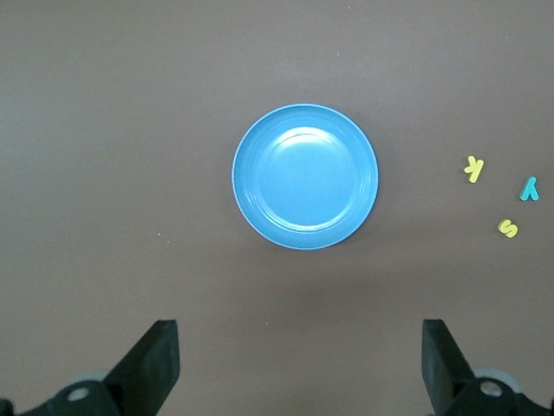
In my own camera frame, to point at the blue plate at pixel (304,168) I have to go up.
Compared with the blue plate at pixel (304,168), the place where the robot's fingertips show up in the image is lower.
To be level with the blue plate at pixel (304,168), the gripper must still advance 0.413 m.
